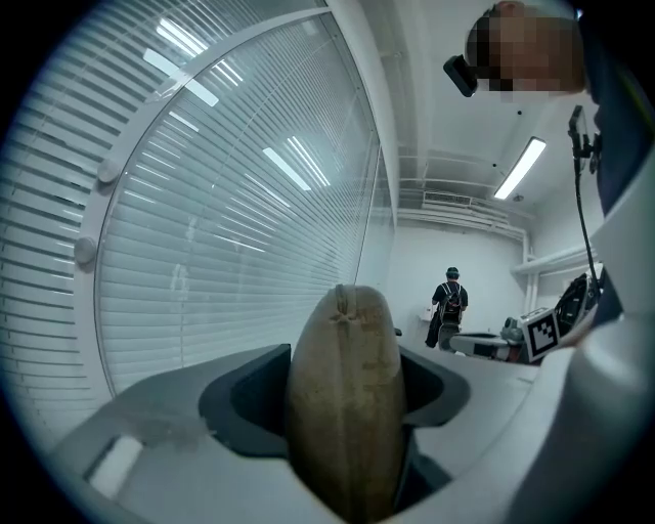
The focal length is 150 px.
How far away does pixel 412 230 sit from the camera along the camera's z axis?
3039mm

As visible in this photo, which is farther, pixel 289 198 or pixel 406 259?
pixel 406 259

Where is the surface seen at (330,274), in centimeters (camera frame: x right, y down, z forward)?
(-1.0, 3.9, 72.6)

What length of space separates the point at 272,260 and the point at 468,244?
3.678m

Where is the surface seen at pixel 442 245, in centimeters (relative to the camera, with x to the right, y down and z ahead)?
(225.4, -44.2, 277.4)

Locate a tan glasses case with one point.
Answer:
[343,410]

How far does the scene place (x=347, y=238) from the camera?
0.837 m

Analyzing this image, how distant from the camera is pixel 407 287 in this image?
2.889m

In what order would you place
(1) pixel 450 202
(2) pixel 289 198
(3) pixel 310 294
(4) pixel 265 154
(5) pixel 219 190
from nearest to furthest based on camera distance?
(5) pixel 219 190, (4) pixel 265 154, (2) pixel 289 198, (3) pixel 310 294, (1) pixel 450 202

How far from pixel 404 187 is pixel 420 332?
2939 millimetres

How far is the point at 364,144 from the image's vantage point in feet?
2.815

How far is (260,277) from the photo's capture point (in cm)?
37.8

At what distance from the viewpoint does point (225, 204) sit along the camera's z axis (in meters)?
0.260

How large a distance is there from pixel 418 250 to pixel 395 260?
1.692ft

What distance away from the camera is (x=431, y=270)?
277.8 cm

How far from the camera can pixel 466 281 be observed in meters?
2.487

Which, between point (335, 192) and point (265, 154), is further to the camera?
point (335, 192)

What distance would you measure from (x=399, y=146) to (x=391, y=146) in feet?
2.600
